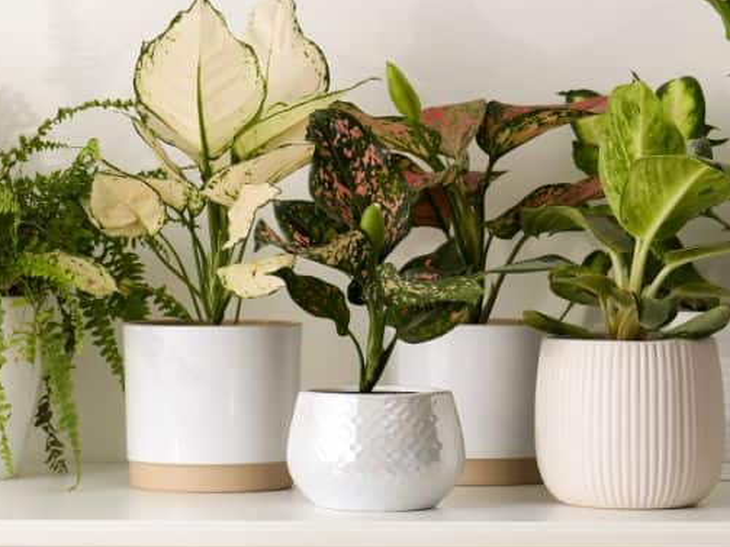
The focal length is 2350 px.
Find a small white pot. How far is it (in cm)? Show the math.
Location: (630, 422)
Edges: (539, 415), (723, 428)
Size in the image = sqrt((723 - 539)^2 + (428 - 415)^2) = 184 px
Real size ≈ 12.5 cm
Distance = focal length * real size / size in the image = 2350 * 12.5 / 184 = 159.6 cm
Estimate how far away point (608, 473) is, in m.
1.587
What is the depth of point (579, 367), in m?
1.604
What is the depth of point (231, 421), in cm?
165.4
